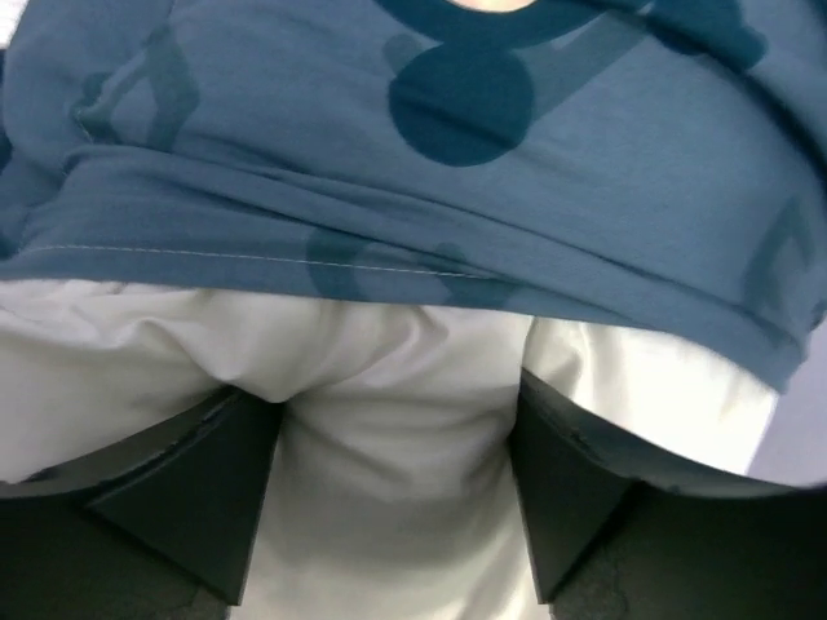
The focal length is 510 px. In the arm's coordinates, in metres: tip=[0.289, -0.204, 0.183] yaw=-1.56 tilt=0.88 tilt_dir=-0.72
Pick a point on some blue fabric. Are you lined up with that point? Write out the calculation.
Blue fabric: at (607, 160)
Where the gripper would land, going straight down: (393, 374)
Error right in the picture ≈ 0.040 m
Error up in the picture ≈ 0.061 m
Picture right, in the arm's axes = (cos(yaw), sin(yaw)) = (cos(-1.56), sin(-1.56)) = (0.011, -1.000)
Picture up, in the arm's axes = (-sin(yaw), cos(yaw)) = (1.000, 0.011)
Move = error right × picture right + error up × picture up = 0.040 × (0.011, -1.000) + 0.061 × (1.000, 0.011) = (0.061, -0.039) m
Goal = tip + move = (0.289, -0.204) + (0.061, -0.039) = (0.350, -0.243) m
Distance to move = √(0.061² + (-0.039)²) = 0.072 m
Lined up (within 0.02 m)? 0.072 ≥ 0.02, so no
